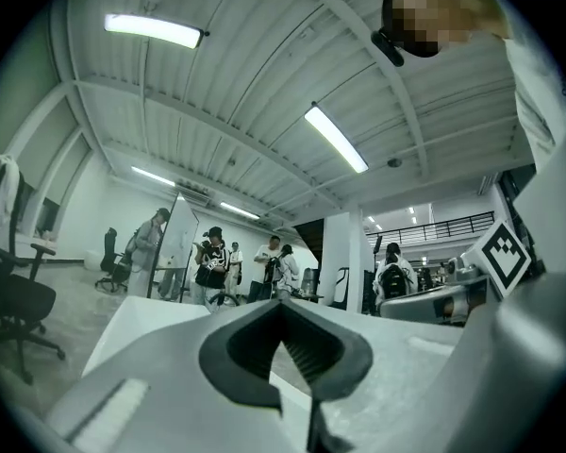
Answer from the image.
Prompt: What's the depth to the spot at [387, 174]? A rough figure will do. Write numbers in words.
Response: two hundred fourteen centimetres

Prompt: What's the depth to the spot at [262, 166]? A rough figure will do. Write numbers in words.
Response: two hundred fifty-four centimetres

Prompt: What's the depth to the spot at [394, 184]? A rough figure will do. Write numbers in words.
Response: two hundred twenty-six centimetres

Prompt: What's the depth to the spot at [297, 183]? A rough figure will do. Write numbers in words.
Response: two hundred ninety centimetres

